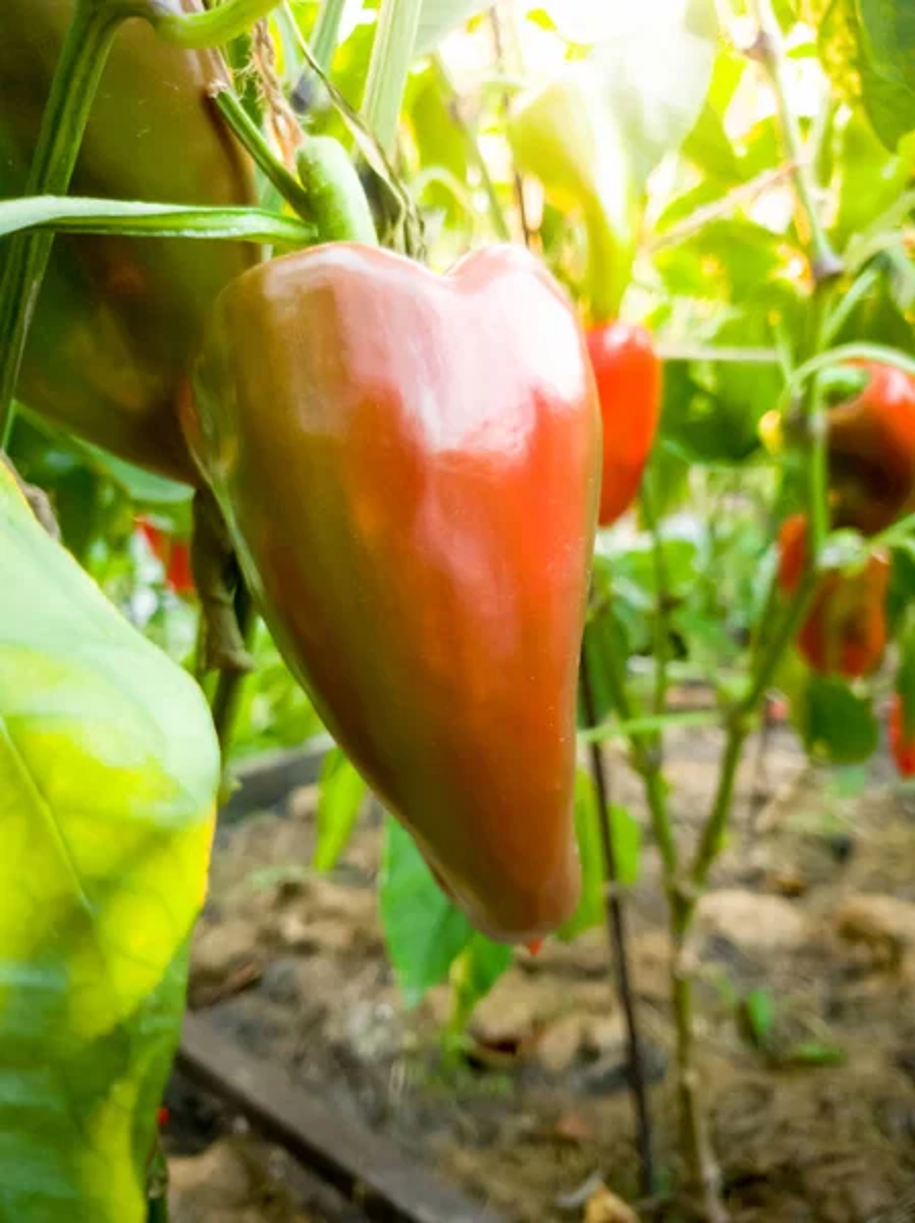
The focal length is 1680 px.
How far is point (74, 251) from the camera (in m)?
0.306
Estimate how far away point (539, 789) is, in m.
0.287
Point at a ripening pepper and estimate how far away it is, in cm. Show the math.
Position in the image: (422, 537)
Opposite edges: (343, 243), (526, 940)
Span in the image = √((526 - 343)² + (940 - 243)²) = 721 px
Physical span ≈ 12.0 cm
Distance = focal length · physical span / span in the image = 1680 · 12.0 / 721 = 28.0 cm
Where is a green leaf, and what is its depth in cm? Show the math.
Position in the image: (416, 918)
Opposite edges: (394, 820), (433, 985)
Span in the image = √((433 - 394)² + (985 - 820)²) = 170 px
Physical span ≈ 5.0 cm
Distance = focal length · physical span / span in the image = 1680 · 5.0 / 170 = 49.4 cm
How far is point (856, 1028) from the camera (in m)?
0.712
